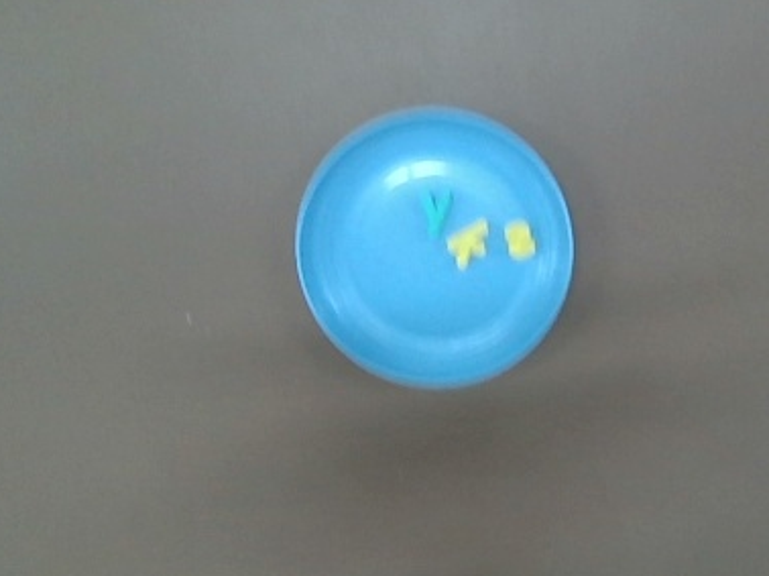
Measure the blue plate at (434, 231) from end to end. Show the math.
Real span ≈ 19.9 cm
Endpoints: (434, 108), (434, 385)
Apparent span = 385 - 108 = 277 px
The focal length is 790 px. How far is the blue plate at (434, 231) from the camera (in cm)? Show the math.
Depth = focal length × real span / apparent span = 790 × 19.9 / 277 = 56.8 cm
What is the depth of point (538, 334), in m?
0.576
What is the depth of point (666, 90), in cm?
56.2
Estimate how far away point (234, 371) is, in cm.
60.6
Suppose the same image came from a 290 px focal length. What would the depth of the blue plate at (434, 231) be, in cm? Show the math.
Depth = focal length × real span / apparent span = 290 × 19.9 / 277 = 20.8 cm
